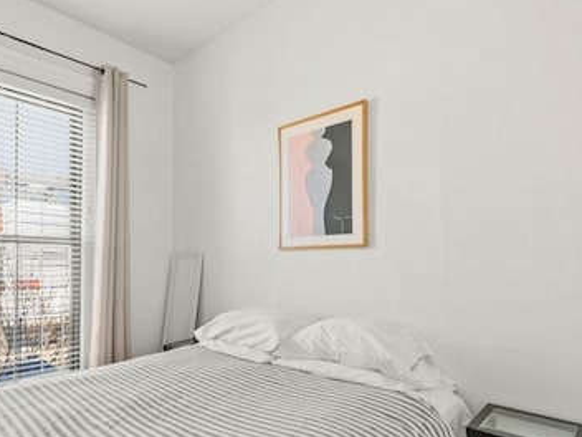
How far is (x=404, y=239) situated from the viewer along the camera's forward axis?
7.04ft

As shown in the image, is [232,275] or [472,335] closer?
[472,335]

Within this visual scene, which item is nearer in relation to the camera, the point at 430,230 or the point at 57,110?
the point at 430,230

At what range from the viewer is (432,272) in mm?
2045

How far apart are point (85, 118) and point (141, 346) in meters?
1.81

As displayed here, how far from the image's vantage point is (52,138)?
2690 mm

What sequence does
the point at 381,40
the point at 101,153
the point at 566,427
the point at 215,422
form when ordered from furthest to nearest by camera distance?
the point at 101,153 → the point at 381,40 → the point at 566,427 → the point at 215,422

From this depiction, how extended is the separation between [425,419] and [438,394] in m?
0.31

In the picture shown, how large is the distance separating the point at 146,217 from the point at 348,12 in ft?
6.68

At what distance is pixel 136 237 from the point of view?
3.11 meters

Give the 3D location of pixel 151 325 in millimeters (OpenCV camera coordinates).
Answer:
(-1173, 892, 3132)

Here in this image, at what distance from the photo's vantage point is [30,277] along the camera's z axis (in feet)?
8.09

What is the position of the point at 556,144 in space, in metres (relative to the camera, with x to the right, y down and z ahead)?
(1.05, -0.28, 1.81)

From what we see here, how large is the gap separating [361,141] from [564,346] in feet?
4.31

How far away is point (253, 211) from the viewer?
2834mm

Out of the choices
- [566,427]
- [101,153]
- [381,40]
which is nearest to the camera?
[566,427]

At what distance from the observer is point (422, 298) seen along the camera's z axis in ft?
6.75

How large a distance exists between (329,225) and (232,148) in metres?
1.07

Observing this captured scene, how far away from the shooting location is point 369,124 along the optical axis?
233 cm

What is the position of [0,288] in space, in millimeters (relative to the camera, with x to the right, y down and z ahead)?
(-1856, 450, 2308)

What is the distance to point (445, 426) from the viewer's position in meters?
1.54

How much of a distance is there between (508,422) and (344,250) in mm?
1090
